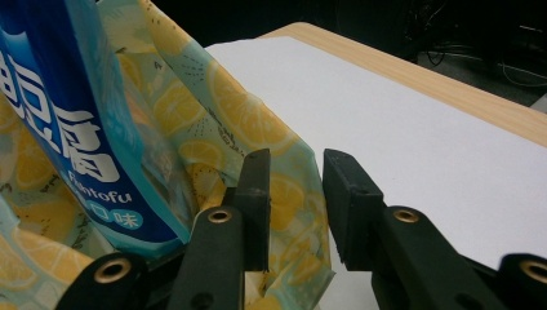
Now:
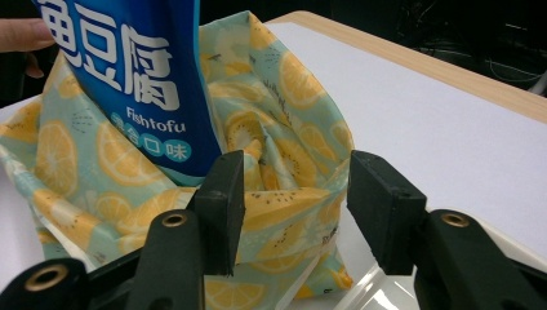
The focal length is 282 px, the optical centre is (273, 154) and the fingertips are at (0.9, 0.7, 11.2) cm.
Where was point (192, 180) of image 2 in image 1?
[152, 245]
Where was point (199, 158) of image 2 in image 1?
[154, 225]
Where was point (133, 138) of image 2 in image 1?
[82, 200]
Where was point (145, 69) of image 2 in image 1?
[71, 141]
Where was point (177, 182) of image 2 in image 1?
[134, 247]
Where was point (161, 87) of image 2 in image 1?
[93, 160]
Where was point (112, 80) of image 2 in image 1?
[51, 141]
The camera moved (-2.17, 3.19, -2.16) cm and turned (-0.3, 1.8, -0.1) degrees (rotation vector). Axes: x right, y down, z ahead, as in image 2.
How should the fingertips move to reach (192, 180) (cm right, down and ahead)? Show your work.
Same point in image 1: (152, 245)
Lens distortion: small
Corrected for the turn = (152, 245) rotated by (0.3, -1.8, 0.1) degrees = (141, 244)
Disparity in y = 244 − 180 = 64 px
Pixels from centre = 244 − 154 = 90 px
Depth = (focal length × move down − pixels from centre × move ahead) ÷ disparity = (282 × 3.19 − 90 × (-2.16)) ÷ 64 = (899.58 − (-194.4)) ÷ 64 = 1093.98 ÷ 64 = 17.1 cm
Right of the camera = (x − centre x) × depth ÷ focal length = (192 − 273) × 17.1 ÷ 282 = -4.9 cm
Down from the camera = (y − centre y) × depth ÷ focal length = (180 − 154) × 17.1 ÷ 282 = 1.6 cm
From the fingertips = (right, down, depth) − fingertips = (-4.9, 1.6, 17.1) − (0.9, 0.7, 11.2) = (-5.8, 0.9, 5.9) cm
Between the fingers? no
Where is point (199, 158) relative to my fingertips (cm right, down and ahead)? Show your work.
Same point in image 1: (154, 225)
Lens distortion: small
Corrected for the turn = (154, 225) rotated by (0.3, -1.8, 0.1) degrees = (143, 224)
Disparity in y = 224 − 158 = 66 px
Pixels from centre = 224 − 154 = 70 px
Depth = (focal length × move down − pixels from centre × move ahead) ÷ disparity = (282 × 3.19 − 70 × (-2.16)) ÷ 66 = (899.58 − (-151.2)) ÷ 66 = 1050.78 ÷ 66 = 15.9 cm
Right of the camera = (x − centre x) × depth ÷ focal length = (199 − 273) × 15.9 ÷ 282 = -4.2 cm
Down from the camera = (y − centre y) × depth ÷ focal length = (158 − 154) × 15.9 ÷ 282 = 0.2 cm
From the fingertips = (right, down, depth) − fingertips = (-4.2, 0.2, 15.9) − (0.9, 0.7, 11.2) = (-5.1, -0.5, 4.7) cm
Between the fingers? no
